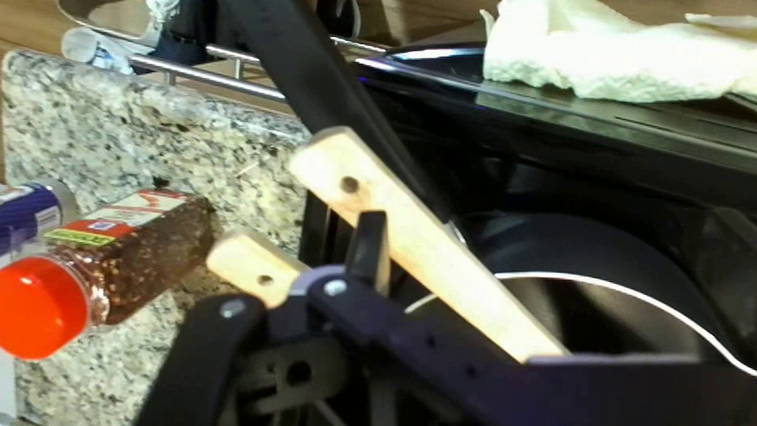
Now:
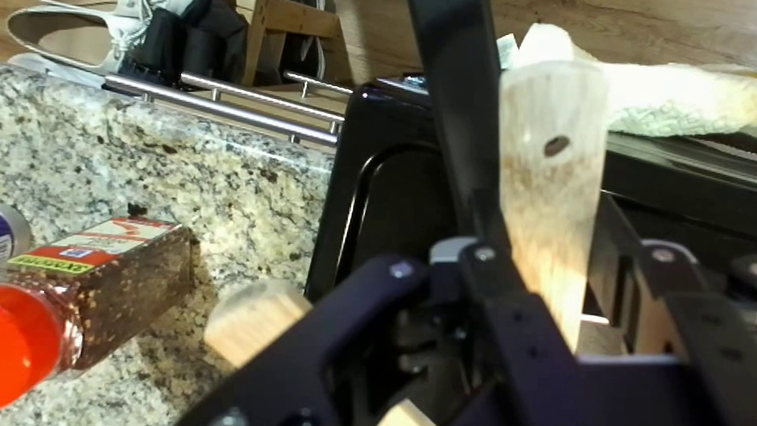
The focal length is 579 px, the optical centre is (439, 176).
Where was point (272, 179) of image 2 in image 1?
[273, 153]
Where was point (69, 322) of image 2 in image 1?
[96, 287]
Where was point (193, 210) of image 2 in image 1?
[208, 182]
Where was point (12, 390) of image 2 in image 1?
[50, 343]
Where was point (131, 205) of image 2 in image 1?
[155, 178]
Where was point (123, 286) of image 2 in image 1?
[143, 254]
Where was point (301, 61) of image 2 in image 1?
[337, 17]
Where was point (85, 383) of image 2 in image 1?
[134, 330]
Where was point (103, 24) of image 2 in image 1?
out of view
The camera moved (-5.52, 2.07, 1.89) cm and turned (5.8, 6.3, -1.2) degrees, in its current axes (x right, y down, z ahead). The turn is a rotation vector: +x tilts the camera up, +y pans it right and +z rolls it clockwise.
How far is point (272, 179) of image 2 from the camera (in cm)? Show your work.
Match in image 1: (273, 153)
Lens distortion: small
Without the rotation = (273, 153) rotated by (-5.8, -6.3, 1.2) degrees = (201, 208)
Shift in x = 201 − 272 = -71 px
Pixels from centre = 201 − 439 = -238 px
Depth = (focal length × move right − pixels from centre × move ahead) / shift = (579 × (-5.52) − (-238) × 1.89) / (-71) = (-3196.08 − (-449.82)) / (-71) = -2746.26 / (-71) = 38.7 cm
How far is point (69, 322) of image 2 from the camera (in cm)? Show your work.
Match in image 1: (96, 287)
Lens distortion: small
Without the rotation = (96, 287) rotated by (-5.8, -6.3, 1.2) degrees = (-10, 352)
Shift in x = -10 − 69 = -79 px
Pixels from centre = -10 − 439 = -449 px
Depth = (focal length × move right − pixels from centre × move ahead) / shift = (579 × (-5.52) − (-449) × 1.89) / (-79) = (-3196.08 − (-848.61)) / (-79) = -2347.47 / (-79) = 29.7 cm
